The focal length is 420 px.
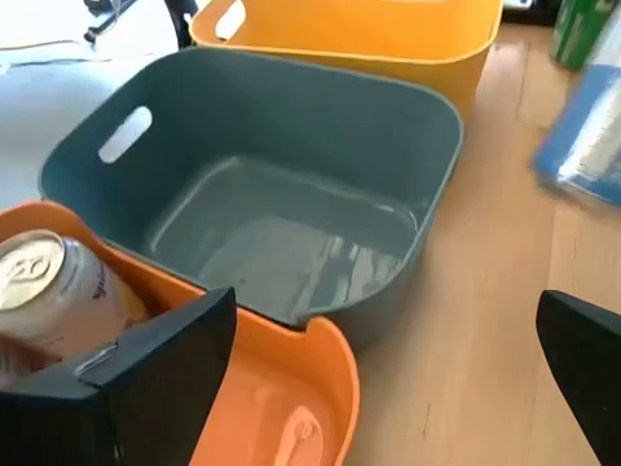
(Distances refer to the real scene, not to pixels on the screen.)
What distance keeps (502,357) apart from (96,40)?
2.775 meters

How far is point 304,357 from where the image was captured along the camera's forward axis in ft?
0.879

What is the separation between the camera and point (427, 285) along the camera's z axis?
336 mm

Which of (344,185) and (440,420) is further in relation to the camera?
(344,185)

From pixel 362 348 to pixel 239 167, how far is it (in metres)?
0.241

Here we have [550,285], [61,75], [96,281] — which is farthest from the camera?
[61,75]

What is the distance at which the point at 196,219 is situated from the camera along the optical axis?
16.48 inches

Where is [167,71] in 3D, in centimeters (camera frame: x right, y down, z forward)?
(-12.8, -14.4, 38.3)

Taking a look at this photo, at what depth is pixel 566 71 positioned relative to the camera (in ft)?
1.514

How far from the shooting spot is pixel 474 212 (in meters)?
0.369

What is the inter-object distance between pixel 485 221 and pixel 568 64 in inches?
9.69

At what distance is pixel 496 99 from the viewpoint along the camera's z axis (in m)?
0.452

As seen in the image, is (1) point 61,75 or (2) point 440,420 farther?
(1) point 61,75

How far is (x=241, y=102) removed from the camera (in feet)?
1.309

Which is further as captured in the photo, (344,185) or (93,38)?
(93,38)

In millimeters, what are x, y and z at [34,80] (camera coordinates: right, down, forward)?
(-1442, -794, 2266)

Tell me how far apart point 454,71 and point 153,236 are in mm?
306

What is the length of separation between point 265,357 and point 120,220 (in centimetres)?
18.7

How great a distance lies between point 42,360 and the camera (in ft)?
0.903

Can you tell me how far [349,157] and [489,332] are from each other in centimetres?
18.9

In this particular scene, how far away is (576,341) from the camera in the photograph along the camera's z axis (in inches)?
3.35

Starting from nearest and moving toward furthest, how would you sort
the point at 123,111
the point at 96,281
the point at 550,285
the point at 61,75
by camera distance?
the point at 96,281, the point at 550,285, the point at 123,111, the point at 61,75

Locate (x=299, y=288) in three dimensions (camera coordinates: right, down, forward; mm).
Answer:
(-9, 47, 355)
